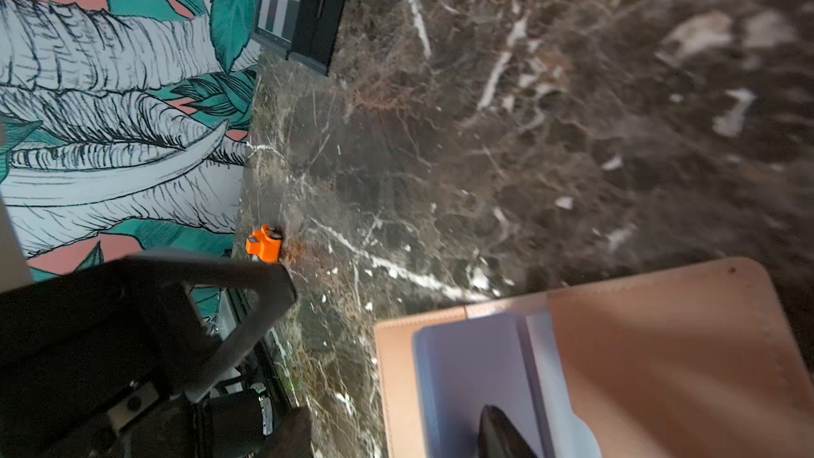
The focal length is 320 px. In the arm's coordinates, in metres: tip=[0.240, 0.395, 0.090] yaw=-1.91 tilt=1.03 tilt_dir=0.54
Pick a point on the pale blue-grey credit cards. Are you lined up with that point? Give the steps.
Pale blue-grey credit cards: pixel (472, 364)
Spot straight below the gripper: (520, 377)
Error right in the picture ≈ 0.012 m (measured parallel to the ground, though from here the point appears left of the landing spot)
Error up in the picture ≈ 0.014 m
Picture right, in the arm's axes = (cos(yaw), sin(yaw)) = (cos(-1.91), sin(-1.91)) = (-0.333, -0.943)
Picture up, in the arm's axes = (-sin(yaw), cos(yaw)) = (0.943, -0.333)
Move = error right × picture right + error up × picture up = 0.012 × (-0.333, -0.943) + 0.014 × (0.943, -0.333) = (0.009, -0.016) m
Goal = tip + move = (0.240, 0.395) + (0.009, -0.016) = (0.249, 0.379) m
Distance to move = √(0.009² + (-0.016)²) = 0.018 m
Lined up (within 0.02 m)? 0.018 < 0.02, so yes
